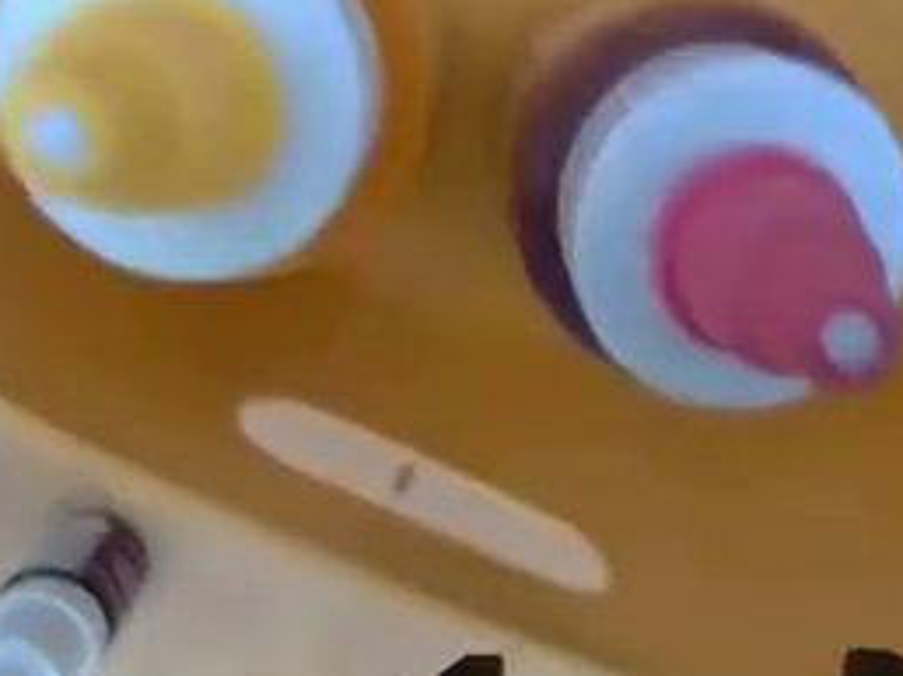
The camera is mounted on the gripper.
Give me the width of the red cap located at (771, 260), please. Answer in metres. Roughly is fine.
I'd put it at 0.02 metres.
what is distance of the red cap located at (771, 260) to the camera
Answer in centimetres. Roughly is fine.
Looks like 9 centimetres.
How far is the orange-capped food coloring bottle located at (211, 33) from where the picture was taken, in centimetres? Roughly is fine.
Depth: 10 centimetres.
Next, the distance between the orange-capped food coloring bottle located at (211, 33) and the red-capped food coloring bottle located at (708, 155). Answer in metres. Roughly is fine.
Straight line: 0.05 metres.
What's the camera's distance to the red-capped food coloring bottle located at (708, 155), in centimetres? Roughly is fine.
Approximately 10 centimetres.
